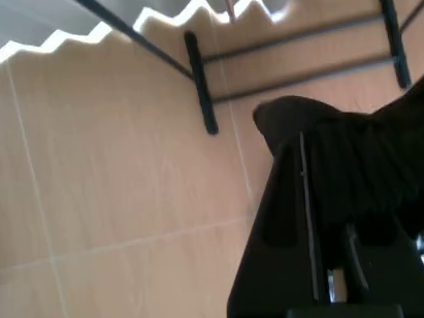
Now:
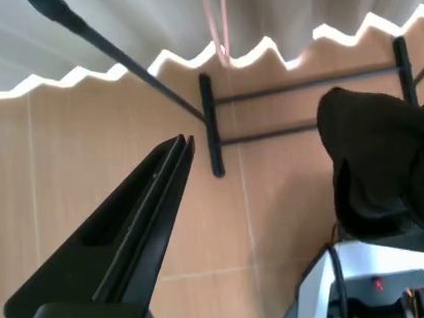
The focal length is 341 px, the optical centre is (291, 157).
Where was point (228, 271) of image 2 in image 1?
[230, 223]
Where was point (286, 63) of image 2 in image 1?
[272, 16]
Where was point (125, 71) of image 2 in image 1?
[108, 32]
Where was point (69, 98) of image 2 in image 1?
[51, 64]
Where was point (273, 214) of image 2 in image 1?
[269, 167]
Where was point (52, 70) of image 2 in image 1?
[32, 35]
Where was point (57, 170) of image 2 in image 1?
[50, 138]
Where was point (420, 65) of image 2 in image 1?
[405, 11]
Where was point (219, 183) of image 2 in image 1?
[213, 140]
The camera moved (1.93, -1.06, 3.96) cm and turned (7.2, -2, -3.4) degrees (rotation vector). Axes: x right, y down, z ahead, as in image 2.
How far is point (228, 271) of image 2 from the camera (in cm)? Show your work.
Same point in image 1: (230, 223)
Lens distortion: small
Without the rotation = (230, 223) rotated by (-7.2, 2, 3.4) degrees = (235, 265)
Disparity in x = 235 - 228 = 7 px, too small to triangulate
Estimated depth ≈ 123.0 cm
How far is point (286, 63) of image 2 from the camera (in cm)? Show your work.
Same point in image 1: (272, 16)
Lens distortion: small
Without the rotation = (272, 16) rotated by (-7.2, 2, 3.4) degrees = (291, 64)
Disparity in x = 291 - 286 = 5 px, too small to triangulate
Estimated depth ≈ 132.8 cm
